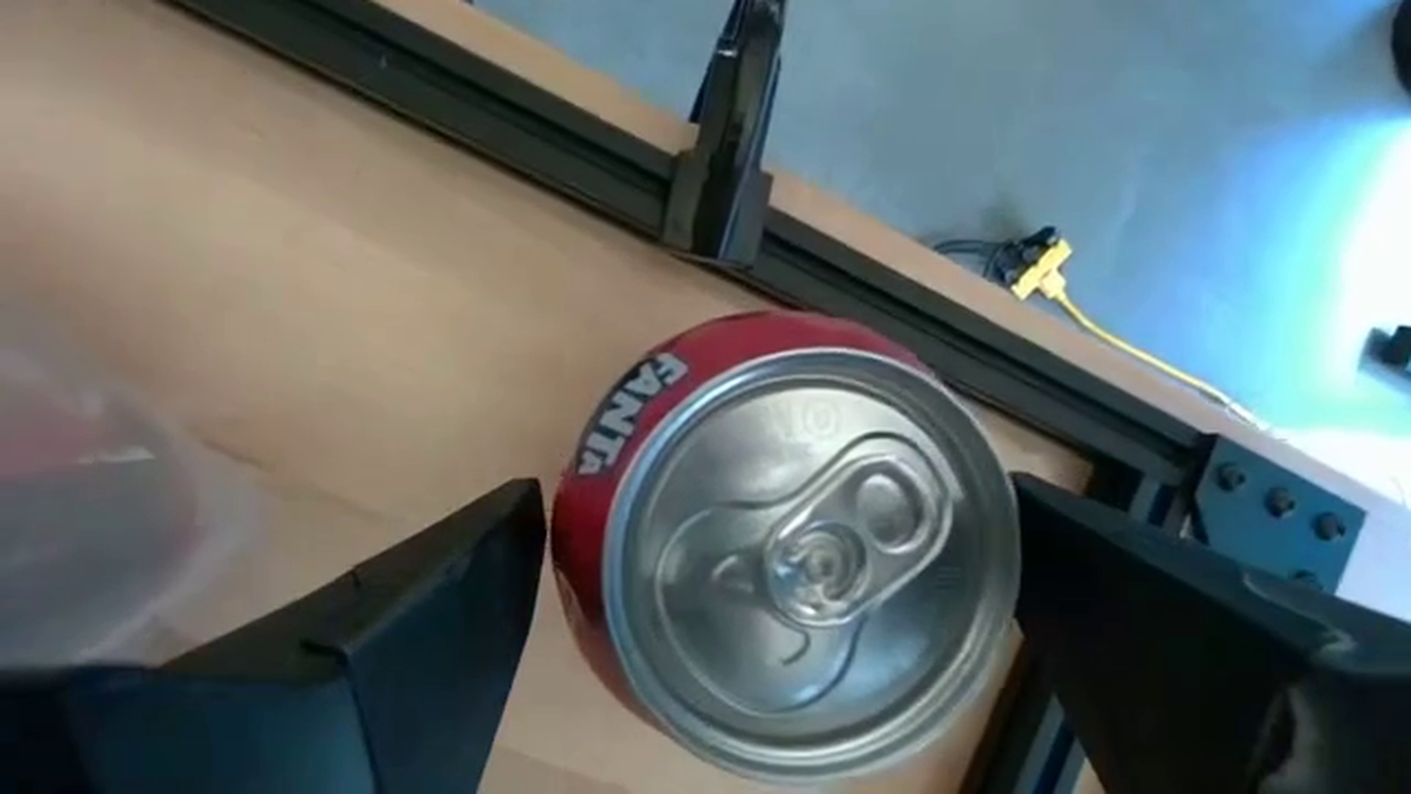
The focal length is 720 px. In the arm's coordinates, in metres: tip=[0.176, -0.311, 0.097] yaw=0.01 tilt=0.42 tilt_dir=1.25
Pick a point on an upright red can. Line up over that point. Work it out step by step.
Upright red can: pixel (772, 541)
Going straight down, the gripper lands at: (771, 518)
Error right in the picture ~ -0.005 m
Error up in the picture ~ 0.000 m
Picture right, in the arm's axes = (cos(yaw), sin(yaw)) = (cos(0.01), sin(0.01)) = (1.000, 0.010)
Picture up, in the arm's axes = (-sin(yaw), cos(yaw)) = (-0.010, 1.000)
Move = error right * picture right + error up * picture up = -0.005 * (1.000, 0.010) + 0.000 * (-0.010, 1.000) = (-0.005, 0.000) m
Goal = tip + move = (0.176, -0.311) + (-0.005, 0.000) = (0.171, -0.311) m
Distance to move = sqrt((-0.005)**2 + 0.000**2) = 0.005 m
Lined up already (within 0.02 m)? 0.005 < 0.02, so yes
